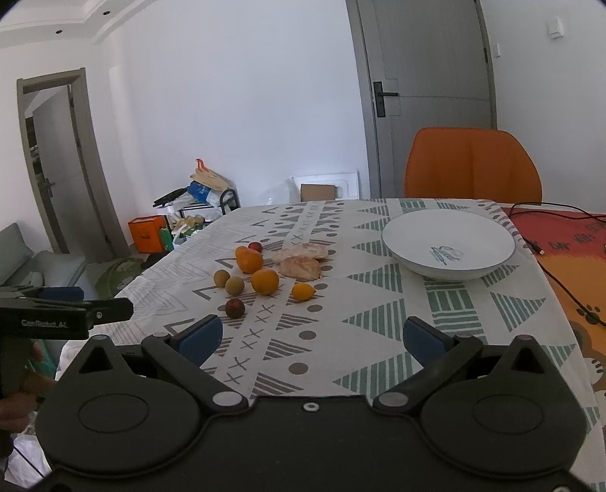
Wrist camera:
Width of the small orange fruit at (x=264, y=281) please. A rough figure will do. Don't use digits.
four centimetres
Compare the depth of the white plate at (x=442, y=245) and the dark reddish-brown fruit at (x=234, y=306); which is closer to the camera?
the dark reddish-brown fruit
